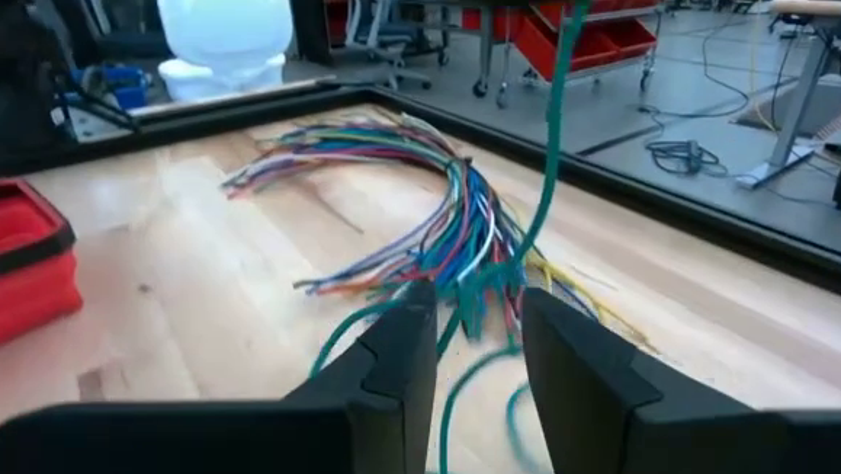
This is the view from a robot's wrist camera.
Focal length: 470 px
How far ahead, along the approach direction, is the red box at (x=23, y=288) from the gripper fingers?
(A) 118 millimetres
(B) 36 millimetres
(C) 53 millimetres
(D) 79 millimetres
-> A
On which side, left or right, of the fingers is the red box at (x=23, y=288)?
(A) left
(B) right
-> A
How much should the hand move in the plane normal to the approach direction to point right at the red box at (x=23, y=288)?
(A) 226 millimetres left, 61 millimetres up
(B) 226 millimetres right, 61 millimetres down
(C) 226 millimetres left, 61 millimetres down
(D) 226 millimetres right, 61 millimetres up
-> C
